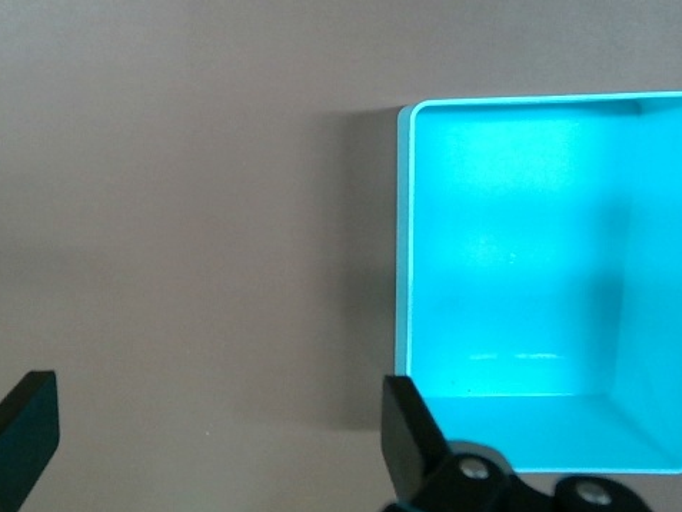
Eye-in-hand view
Operator: What lateral offset do the fingertips have to make up to be aligned with the bin at (x=405, y=255)? Reply in plain English.
Robot: Looks like 13.4 centimetres to the right.
Operator: I need the approach-axis distance from the fingertips to the bin at (x=405, y=255). Reply in plain English.
Robot: Estimated 30.0 centimetres.
